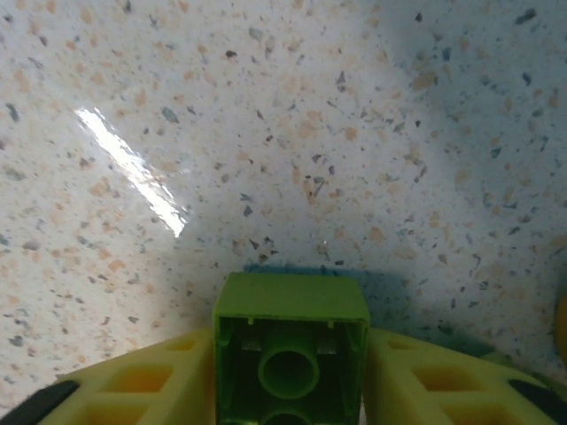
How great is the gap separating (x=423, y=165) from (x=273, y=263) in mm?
44

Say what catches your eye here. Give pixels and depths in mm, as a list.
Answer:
- green brick [291,310]: 76 mm

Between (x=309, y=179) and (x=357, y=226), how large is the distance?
0.02 metres

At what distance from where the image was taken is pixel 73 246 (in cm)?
9.1

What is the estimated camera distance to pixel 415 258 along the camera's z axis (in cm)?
8.9

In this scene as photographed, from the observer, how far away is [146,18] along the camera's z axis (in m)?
0.08

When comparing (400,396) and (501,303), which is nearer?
(400,396)

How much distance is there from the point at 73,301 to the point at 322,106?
3.35 inches

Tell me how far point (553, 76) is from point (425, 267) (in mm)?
52

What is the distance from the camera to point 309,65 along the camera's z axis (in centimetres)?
7.8

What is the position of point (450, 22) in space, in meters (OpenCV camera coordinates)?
(0.036, -0.042, 0.075)

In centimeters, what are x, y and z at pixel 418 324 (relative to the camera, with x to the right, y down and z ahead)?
(3.6, 3.0, 9.4)

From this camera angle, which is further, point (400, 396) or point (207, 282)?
point (207, 282)

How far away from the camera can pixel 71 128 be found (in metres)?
0.08

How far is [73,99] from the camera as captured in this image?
0.08 metres

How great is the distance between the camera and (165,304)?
95mm

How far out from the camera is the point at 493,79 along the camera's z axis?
78mm
